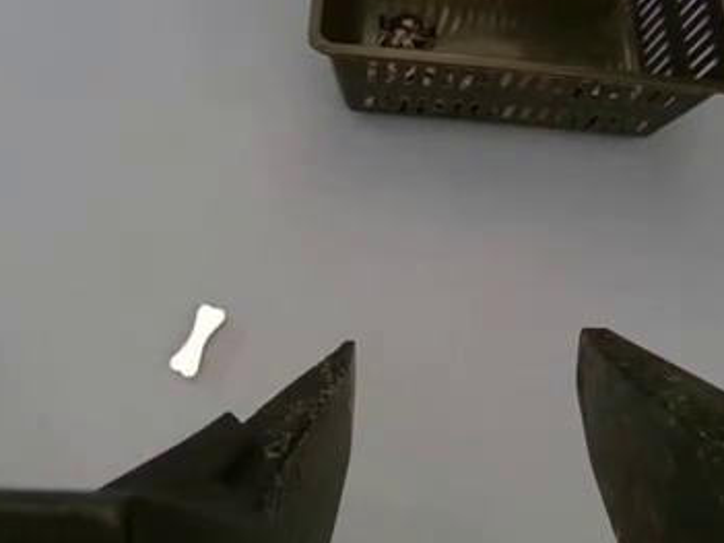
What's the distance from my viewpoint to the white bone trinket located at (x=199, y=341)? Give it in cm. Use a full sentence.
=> In this image, the depth of the white bone trinket located at (x=199, y=341) is roughly 23.3 cm.
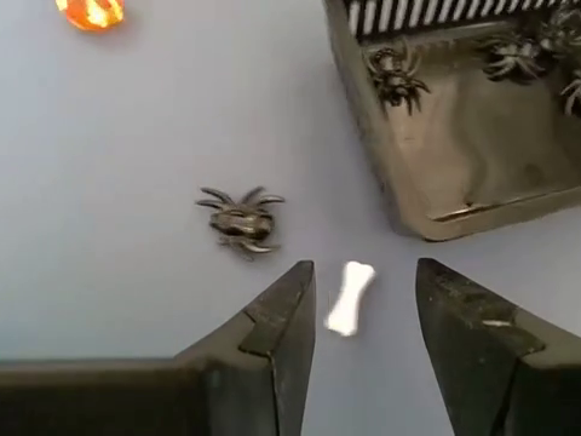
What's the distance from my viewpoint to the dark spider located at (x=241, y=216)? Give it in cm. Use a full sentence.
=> In this image, the depth of the dark spider located at (x=241, y=216) is roughly 14.5 cm.
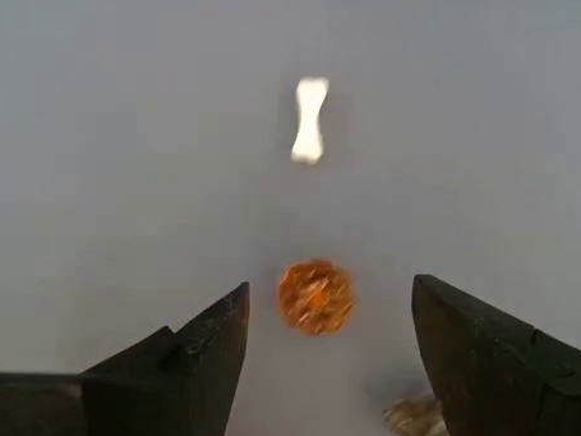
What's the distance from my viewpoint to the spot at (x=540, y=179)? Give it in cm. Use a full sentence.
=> In this image, the depth of the spot at (x=540, y=179) is roughly 14.2 cm.
